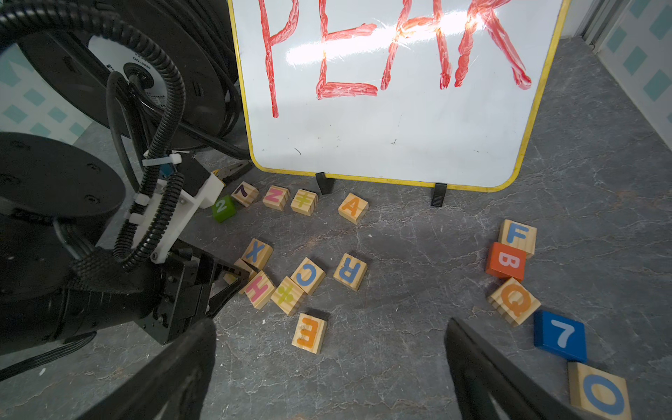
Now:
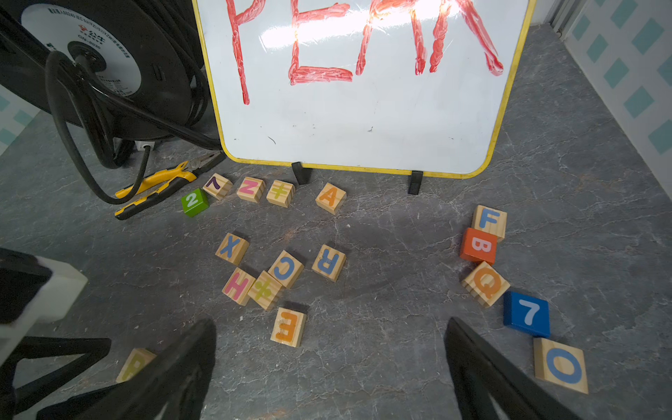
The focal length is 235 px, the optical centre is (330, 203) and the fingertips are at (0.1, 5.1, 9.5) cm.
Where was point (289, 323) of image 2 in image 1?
[310, 329]
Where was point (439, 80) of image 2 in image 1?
[464, 94]
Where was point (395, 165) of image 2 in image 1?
[418, 177]
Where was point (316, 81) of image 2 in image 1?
[342, 96]
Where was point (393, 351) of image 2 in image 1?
[415, 366]
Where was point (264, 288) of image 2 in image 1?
[287, 293]
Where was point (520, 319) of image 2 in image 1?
[553, 341]
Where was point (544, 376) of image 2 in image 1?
[581, 405]
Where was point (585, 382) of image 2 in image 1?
[628, 414]
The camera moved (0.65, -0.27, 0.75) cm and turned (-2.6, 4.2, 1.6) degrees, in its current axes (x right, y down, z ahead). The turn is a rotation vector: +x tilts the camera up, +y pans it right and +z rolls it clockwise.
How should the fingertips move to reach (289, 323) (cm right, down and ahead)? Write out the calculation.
Match in image 1: (310, 329)
Lens distortion: small
With the camera's turn undone = (310, 329) rotated by (2.6, -4.2, -1.6) degrees = (297, 317)
Disparity in x = 297 - 289 = 8 px, too small to triangulate
Depth ~ 24.6 cm
Right of the camera ~ -4.3 cm
Down from the camera ~ 11.7 cm
From the fingertips = (right, down, depth) - fingertips = (-4.3, 11.7, 24.6) - (0.1, 5.1, 9.5) = (-4.4, 6.6, 15.1) cm
Would the fingertips close on that exact spot? no
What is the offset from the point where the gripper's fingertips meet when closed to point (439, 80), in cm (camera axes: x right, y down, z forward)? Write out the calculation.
Match in image 1: (464, 94)
Lens distortion: small
With the camera's turn undone = (464, 94) rotated by (2.6, -4.2, -1.6) degrees = (442, 82)
Disparity in x = 442 - 439 = 3 px, too small to triangulate
Depth ~ 25.6 cm
Right of the camera ~ 11.9 cm
Down from the camera ~ -12.5 cm
From the fingertips = (right, down, depth) - fingertips = (11.9, -12.5, 25.6) - (0.1, 5.1, 9.5) = (11.8, -17.6, 16.1) cm
Would the fingertips close on that exact spot? no
